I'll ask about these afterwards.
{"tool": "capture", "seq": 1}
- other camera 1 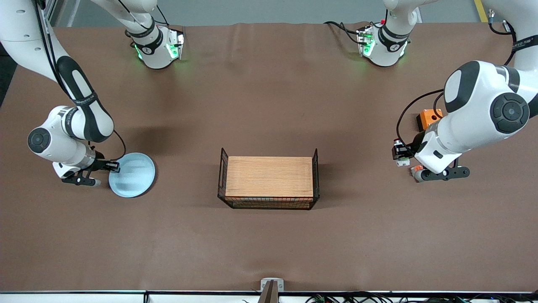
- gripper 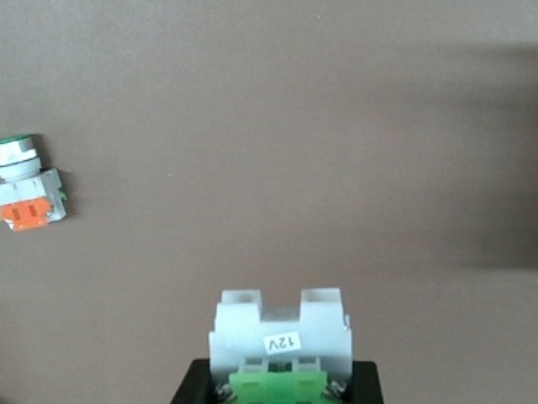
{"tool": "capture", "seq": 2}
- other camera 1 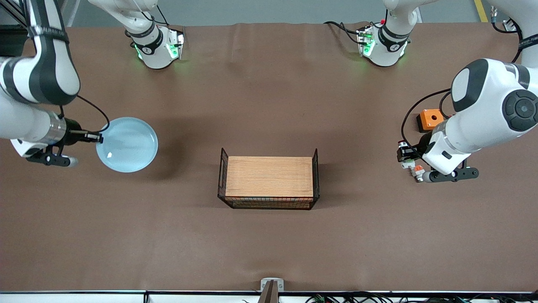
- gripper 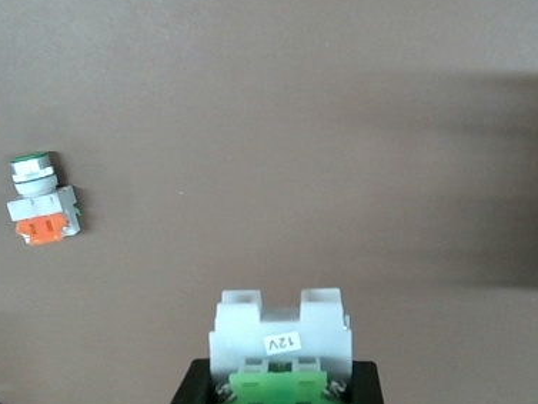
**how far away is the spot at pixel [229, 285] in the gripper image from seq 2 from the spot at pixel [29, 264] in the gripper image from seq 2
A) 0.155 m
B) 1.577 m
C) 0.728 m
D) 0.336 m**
A) 0.155 m

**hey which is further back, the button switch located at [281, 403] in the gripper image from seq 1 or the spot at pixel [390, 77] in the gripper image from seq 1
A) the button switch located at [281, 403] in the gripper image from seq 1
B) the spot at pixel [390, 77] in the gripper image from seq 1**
B) the spot at pixel [390, 77] in the gripper image from seq 1

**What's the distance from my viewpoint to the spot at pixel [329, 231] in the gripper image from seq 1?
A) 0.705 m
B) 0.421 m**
B) 0.421 m

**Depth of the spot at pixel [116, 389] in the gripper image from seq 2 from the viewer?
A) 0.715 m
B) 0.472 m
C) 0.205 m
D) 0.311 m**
B) 0.472 m

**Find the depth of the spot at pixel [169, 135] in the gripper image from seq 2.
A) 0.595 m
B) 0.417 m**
B) 0.417 m

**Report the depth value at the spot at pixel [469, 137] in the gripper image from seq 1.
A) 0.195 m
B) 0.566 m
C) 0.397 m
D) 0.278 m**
C) 0.397 m

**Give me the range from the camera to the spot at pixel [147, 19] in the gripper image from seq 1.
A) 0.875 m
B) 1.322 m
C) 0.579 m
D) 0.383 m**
D) 0.383 m

